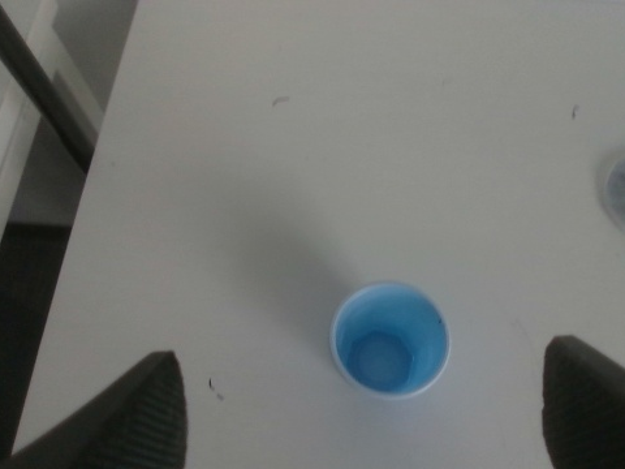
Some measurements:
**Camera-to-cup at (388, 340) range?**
16.3 in

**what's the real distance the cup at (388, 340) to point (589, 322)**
5.9 in

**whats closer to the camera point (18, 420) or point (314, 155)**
point (18, 420)

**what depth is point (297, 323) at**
17.0 in

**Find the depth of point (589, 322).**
16.7 in

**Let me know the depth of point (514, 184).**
18.7 in

